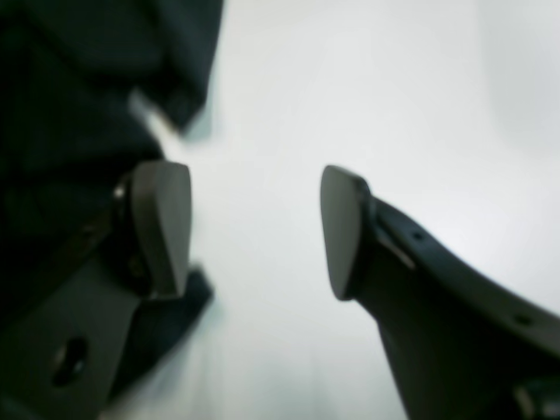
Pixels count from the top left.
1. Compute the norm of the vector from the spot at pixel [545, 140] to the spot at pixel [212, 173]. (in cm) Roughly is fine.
26 cm.
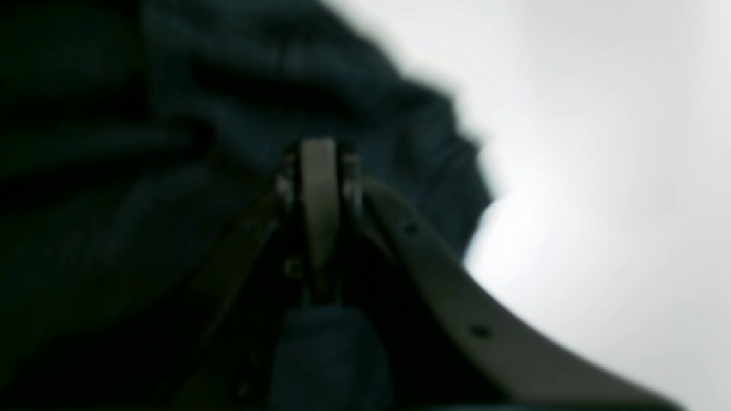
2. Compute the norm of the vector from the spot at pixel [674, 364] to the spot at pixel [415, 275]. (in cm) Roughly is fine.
14 cm.
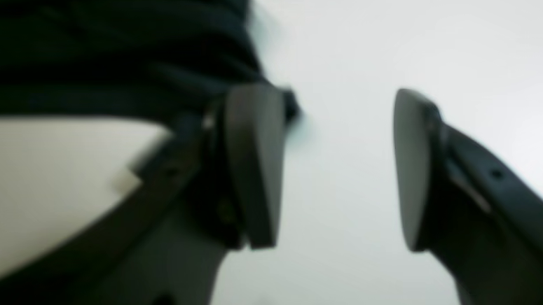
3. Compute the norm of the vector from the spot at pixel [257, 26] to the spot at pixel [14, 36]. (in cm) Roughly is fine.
13 cm.
